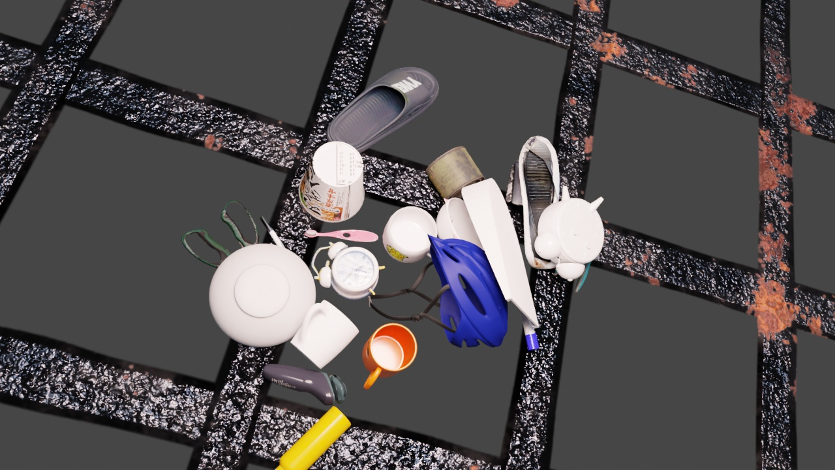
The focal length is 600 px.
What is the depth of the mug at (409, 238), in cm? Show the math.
Edges: (409, 206), (409, 263)
Physical size ~ 10.5 cm
Size in pixels = 263 - 206 = 57 px
Distance from the camera = focal length * physical size / size in pixels = 600 * 10.5 / 57 = 110.5 cm
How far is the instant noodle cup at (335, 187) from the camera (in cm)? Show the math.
Edges: (331, 141), (331, 222)
Physical size ~ 14.6 cm
Size in pixels = 222 - 141 = 81 px
Distance from the camera = focal length * physical size / size in pixels = 600 * 14.6 / 81 = 108.1 cm
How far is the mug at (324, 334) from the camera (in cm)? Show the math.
Edges: (342, 312), (303, 354)
Physical size ~ 9.5 cm
Size in pixels = sqrt((342 - 303)**2 + (354 - 312)**2) = 57 px
Distance from the camera = focal length * physical size / size in pixels = 600 * 9.5 / 57 = 100.0 cm
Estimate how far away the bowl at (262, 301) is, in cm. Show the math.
Edges: (208, 295), (315, 295)
Physical size ~ 17.8 cm
Size in pixels = 315 - 208 = 107 px
Distance from the camera = focal length * physical size / size in pixels = 600 * 17.8 / 107 = 99.8 cm
